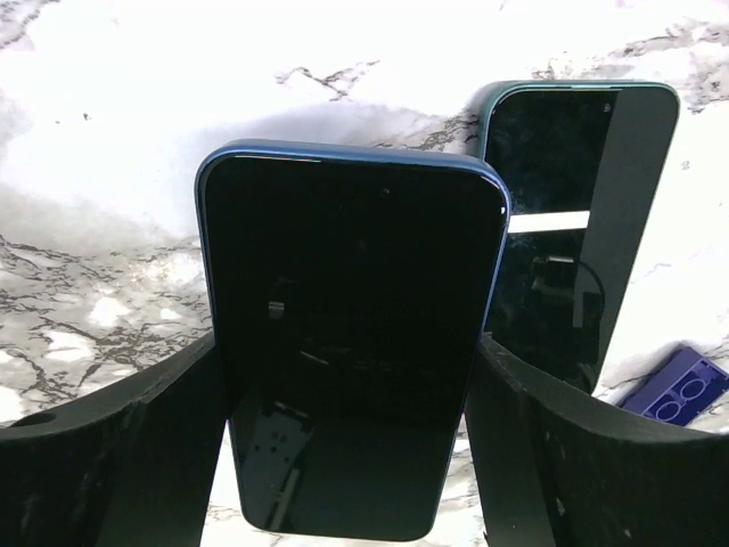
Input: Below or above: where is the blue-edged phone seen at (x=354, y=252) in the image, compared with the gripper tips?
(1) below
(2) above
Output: (2) above
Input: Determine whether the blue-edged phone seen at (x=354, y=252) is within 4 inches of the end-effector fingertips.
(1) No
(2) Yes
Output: (2) Yes
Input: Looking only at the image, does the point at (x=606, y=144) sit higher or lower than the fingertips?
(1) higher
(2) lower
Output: (1) higher
